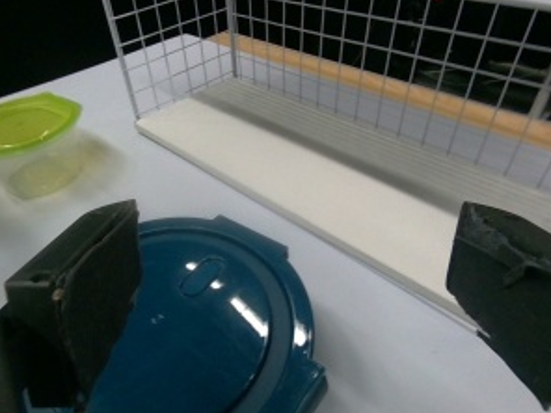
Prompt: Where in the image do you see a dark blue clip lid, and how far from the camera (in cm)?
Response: [200, 354], 17.5 centimetres

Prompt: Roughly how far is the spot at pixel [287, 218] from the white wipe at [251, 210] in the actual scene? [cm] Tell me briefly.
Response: This photo doesn't show any white wipe.

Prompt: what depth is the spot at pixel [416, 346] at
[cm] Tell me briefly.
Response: The depth is 25.3 centimetres.

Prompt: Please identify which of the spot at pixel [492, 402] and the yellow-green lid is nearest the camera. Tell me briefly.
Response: Pretty sure it's the spot at pixel [492, 402].

